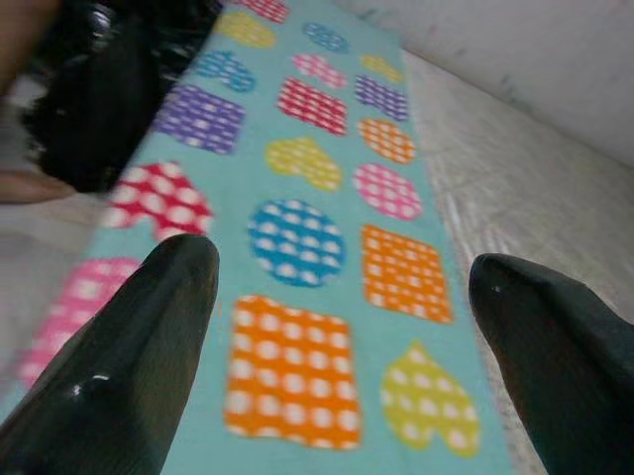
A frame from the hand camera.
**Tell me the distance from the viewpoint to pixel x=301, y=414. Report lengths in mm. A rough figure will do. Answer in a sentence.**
It's about 368 mm away.

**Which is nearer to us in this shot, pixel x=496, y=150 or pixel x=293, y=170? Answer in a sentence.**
It's pixel x=293, y=170.

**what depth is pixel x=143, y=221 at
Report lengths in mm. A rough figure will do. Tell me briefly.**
423 mm, roughly.

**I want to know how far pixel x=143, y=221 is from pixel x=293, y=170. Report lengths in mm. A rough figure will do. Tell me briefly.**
About 242 mm.

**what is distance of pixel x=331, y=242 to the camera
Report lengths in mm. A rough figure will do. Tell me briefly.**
532 mm, roughly.

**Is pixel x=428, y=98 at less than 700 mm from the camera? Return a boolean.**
false

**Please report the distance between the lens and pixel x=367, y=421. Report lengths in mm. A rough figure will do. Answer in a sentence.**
It's 391 mm away.

